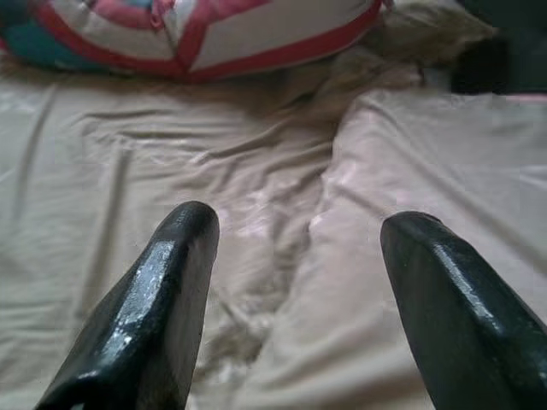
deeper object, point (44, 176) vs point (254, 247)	point (44, 176)
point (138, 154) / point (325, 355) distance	47 cm
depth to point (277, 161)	59 cm
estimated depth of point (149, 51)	71 cm
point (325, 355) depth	26 cm
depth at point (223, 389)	32 cm
